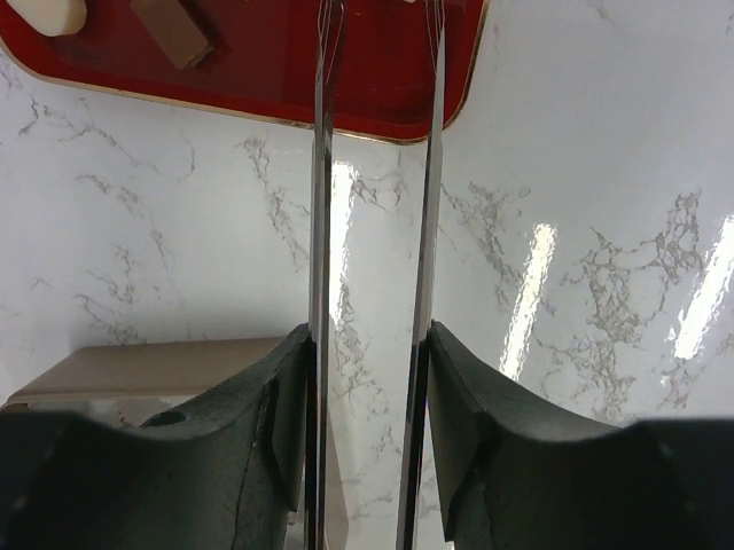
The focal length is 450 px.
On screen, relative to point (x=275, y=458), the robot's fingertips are higher.
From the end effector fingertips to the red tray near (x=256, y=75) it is 16 centimeters.
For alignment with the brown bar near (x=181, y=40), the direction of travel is left.
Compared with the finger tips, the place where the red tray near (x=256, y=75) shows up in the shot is higher.
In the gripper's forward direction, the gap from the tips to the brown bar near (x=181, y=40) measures 15 centimeters.
